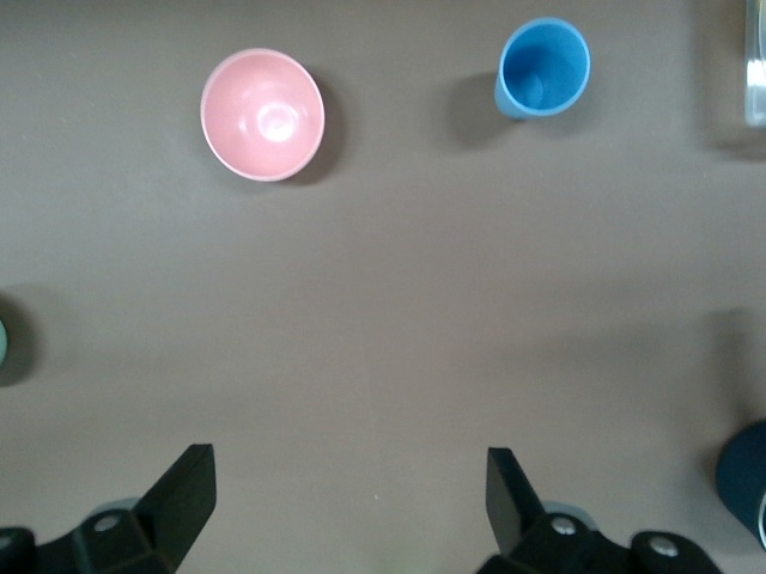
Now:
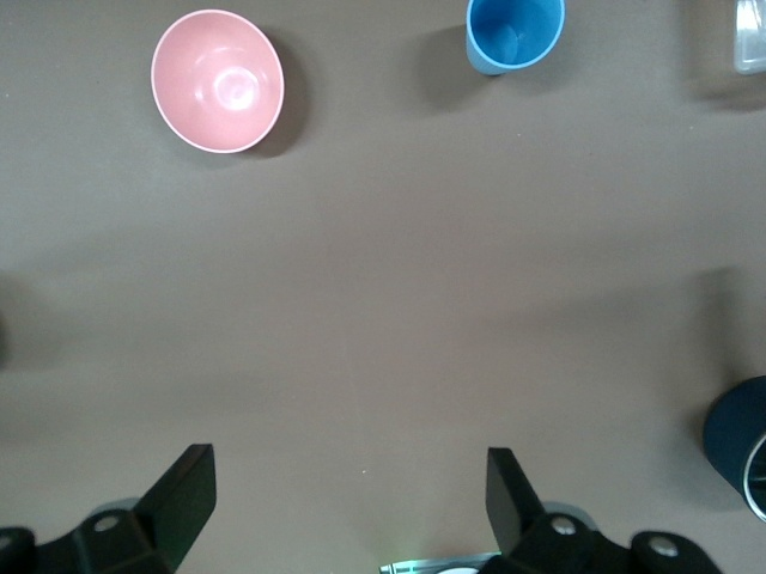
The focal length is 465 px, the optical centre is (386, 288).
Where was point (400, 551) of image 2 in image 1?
out of view
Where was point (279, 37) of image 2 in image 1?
[322, 77]
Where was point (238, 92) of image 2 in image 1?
[279, 125]
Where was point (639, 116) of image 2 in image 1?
[656, 162]
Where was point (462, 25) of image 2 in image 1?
[493, 72]
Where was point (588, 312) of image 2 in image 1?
[603, 347]
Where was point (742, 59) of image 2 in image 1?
[752, 114]
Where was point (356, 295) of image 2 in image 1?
[378, 321]
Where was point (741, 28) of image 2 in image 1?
[751, 86]
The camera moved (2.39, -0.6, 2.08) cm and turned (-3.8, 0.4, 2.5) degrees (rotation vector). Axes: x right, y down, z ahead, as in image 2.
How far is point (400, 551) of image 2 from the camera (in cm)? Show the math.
In image 1: out of view, so can't triangulate
Depth by eye ~ 66.7 cm
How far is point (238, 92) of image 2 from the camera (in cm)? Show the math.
In image 1: (279, 125)
Lens distortion: small
Corrected for the turn = (279, 125) rotated by (3.8, -0.4, -2.5) degrees = (265, 94)
Shift in x = 265 - 238 = 27 px
Pixels from centre = 265 - 386 = -121 px
Depth = (focal length * move right - pixels from centre * move ahead) / shift = (465 * 2.39 - (-121) * 2.08) / 27 = (1111.35 - (-251.68)) / 27 = 1363.03 / 27 = 50.5 cm
